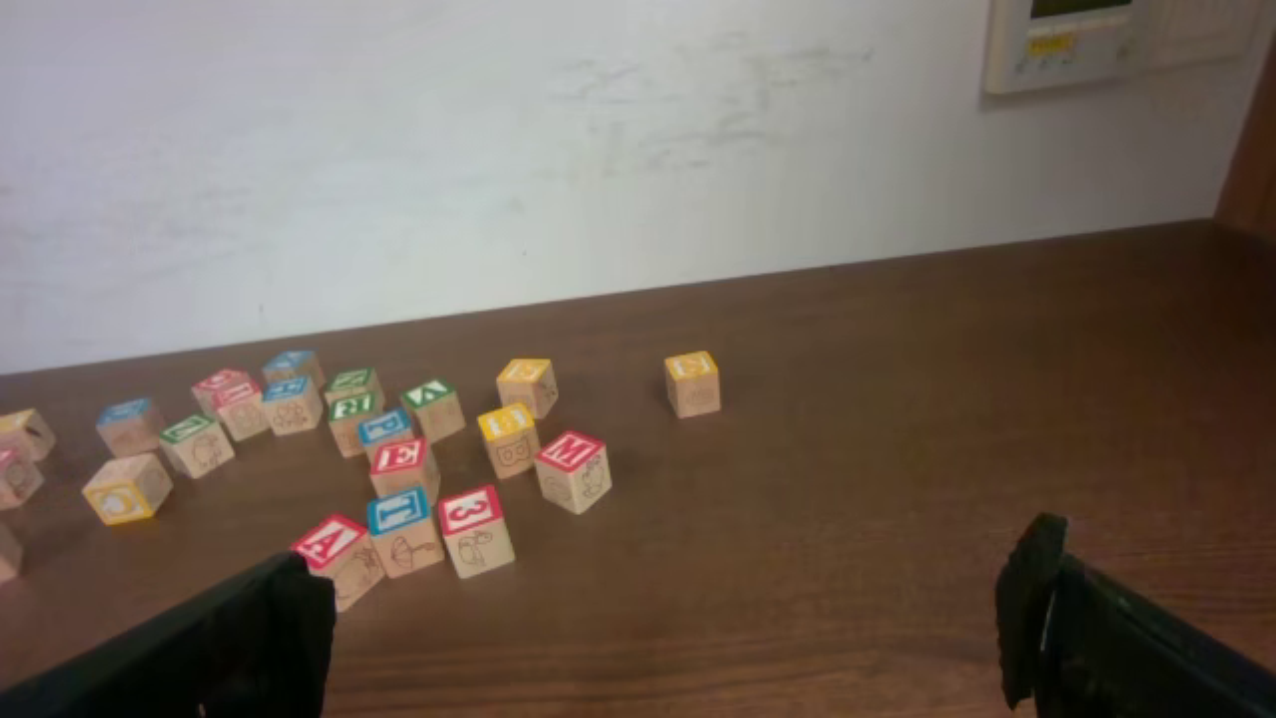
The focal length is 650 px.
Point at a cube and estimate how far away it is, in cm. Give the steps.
Position in the image: (405, 537)
Opposite edges: (391, 495), (416, 568)
Size in pixels = sqrt((416 - 391)^2 + (568 - 495)^2) = 77 px
True size ≈ 4.1 cm
Depth = focal length * true size / size in pixels = 650 * 4.1 / 77 = 34.6 cm
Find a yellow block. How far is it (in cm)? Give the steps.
Position in the image: (503, 421)
Opposite edges: (481, 430), (528, 414)
Size in pixels = sqrt((528 - 481)^2 + (430 - 414)^2) = 50 px
True size ≈ 3.0 cm
Depth = focal length * true size / size in pixels = 650 * 3.0 / 50 = 39.0 cm
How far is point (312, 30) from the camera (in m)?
0.511
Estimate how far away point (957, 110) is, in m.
0.563
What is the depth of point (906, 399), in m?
0.421
